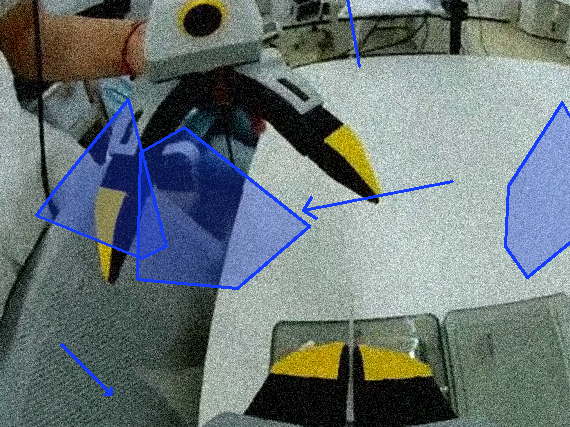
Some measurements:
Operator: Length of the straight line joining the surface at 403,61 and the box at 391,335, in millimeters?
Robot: Just about 602 millimetres.
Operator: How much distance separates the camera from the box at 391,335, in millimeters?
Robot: Roughly 192 millimetres from the viewpoint.
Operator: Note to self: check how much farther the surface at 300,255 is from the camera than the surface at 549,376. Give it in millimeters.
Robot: The gap is 170 millimetres.
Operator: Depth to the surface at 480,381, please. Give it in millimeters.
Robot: Roughly 145 millimetres from the viewpoint.
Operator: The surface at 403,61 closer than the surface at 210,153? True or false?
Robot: true
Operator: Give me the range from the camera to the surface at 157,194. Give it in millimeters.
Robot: Roughly 278 millimetres from the viewpoint.
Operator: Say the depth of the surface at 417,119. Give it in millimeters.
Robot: I'd say 402 millimetres.
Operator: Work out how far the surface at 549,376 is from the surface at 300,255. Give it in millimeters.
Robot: The distance is about 249 millimetres.
